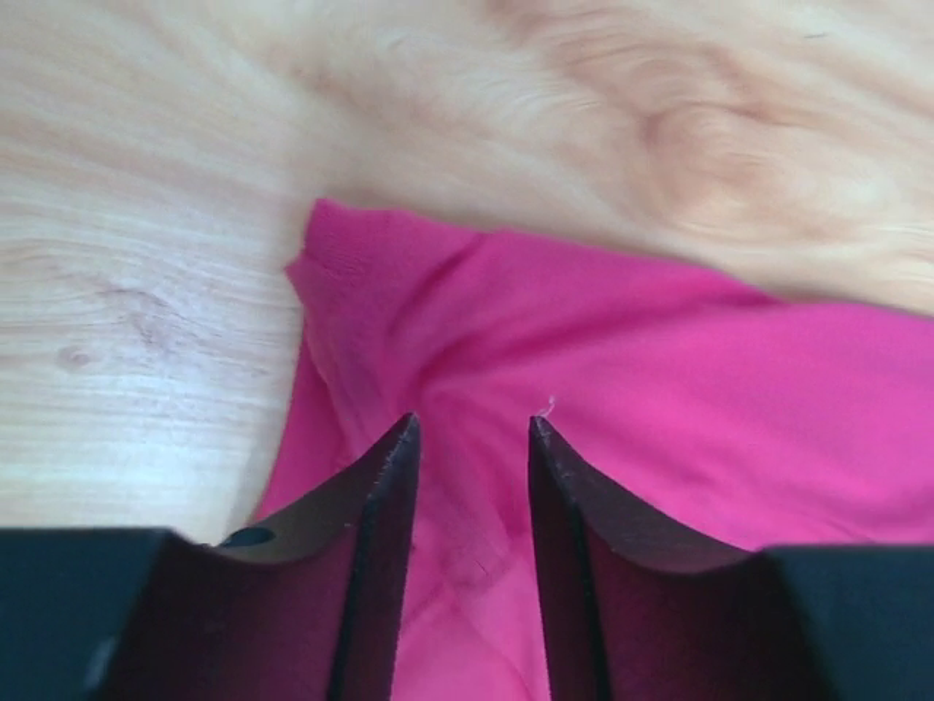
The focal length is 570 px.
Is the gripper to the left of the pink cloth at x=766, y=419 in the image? Yes.
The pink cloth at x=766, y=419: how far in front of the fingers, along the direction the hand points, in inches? 1.6 in in the pointing direction.
